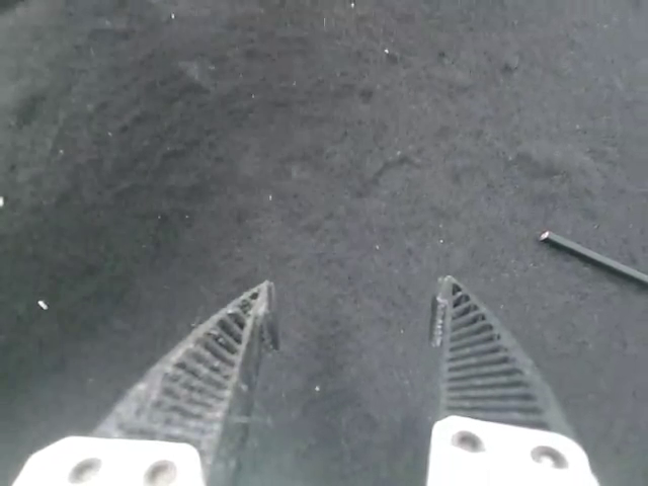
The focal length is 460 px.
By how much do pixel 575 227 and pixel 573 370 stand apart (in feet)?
0.18

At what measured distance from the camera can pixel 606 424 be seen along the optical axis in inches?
6.20

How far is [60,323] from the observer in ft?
0.47

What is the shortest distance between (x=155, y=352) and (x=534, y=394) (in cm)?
10.7

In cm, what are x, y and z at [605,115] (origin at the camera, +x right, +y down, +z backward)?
(12.5, -5.2, -20.0)

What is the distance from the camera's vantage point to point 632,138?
199mm

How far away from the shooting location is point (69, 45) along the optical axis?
17.2cm

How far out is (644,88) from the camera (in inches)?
8.24

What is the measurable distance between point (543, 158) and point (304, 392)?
133 mm

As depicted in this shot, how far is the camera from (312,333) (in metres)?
0.15

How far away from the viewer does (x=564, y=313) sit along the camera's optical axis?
0.552 ft

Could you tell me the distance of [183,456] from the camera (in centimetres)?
7.4

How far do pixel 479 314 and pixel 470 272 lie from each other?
0.06m

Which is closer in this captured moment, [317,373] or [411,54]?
[317,373]

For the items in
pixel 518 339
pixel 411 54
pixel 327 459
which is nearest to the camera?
pixel 327 459

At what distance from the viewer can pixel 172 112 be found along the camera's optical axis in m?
0.17

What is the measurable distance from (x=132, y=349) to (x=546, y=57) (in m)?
0.21

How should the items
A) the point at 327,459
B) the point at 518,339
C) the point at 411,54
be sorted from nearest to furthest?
the point at 327,459 → the point at 518,339 → the point at 411,54

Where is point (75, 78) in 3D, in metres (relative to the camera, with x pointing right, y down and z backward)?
(-0.088, -0.058, -0.168)

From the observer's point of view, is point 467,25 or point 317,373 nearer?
point 317,373

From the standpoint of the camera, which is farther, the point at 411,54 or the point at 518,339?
the point at 411,54

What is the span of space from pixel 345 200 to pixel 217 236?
0.05 m

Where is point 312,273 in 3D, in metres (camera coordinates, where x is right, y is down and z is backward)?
(-0.002, 0.013, -0.159)
